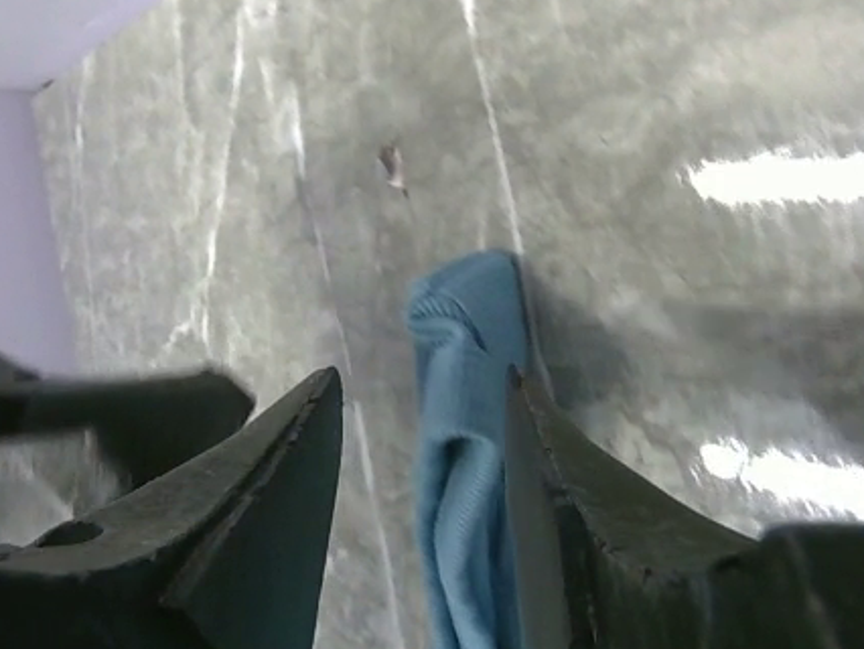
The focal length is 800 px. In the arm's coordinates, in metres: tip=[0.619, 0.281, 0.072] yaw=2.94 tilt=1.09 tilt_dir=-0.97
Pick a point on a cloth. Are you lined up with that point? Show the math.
Cloth: at (465, 315)
Where the gripper would land if it went straight down: (598, 348)
Offset right in the image ≈ -0.023 m
Offset up in the image ≈ 0.006 m
Image right, in the arm's axes = (cos(yaw), sin(yaw)) = (cos(2.94), sin(2.94)) = (-0.980, 0.200)
Image up, in the arm's axes = (-sin(yaw), cos(yaw)) = (-0.200, -0.980)
Move = offset right · image right + offset up · image up = -0.023 · (-0.980, 0.200) + 0.006 · (-0.200, -0.980) = (0.021, -0.010) m
Target = tip + move = (0.619, 0.281) + (0.021, -0.010) = (0.640, 0.271) m
Distance to move = √(0.021² + (-0.010)²) = 0.023 m
Lined up (within 0.02 m)? 0.023 ≥ 0.02, so no
